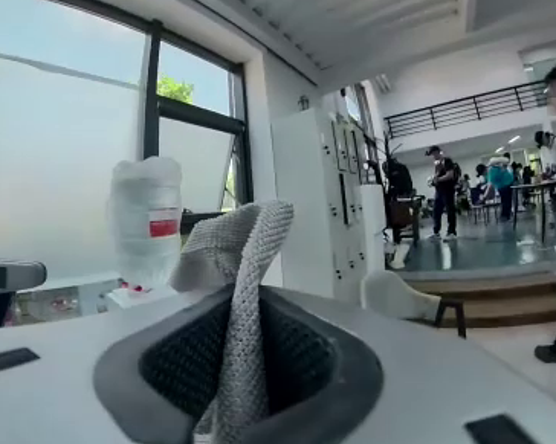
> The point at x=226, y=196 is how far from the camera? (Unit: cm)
Around 199.4 centimetres
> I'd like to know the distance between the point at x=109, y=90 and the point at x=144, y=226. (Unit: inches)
Around 41.5 inches
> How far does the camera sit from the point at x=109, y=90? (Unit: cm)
Around 104.0 centimetres
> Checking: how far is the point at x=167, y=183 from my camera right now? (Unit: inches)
Around 29.6 inches
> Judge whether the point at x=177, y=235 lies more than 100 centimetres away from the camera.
No
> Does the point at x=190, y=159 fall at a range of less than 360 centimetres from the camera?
Yes
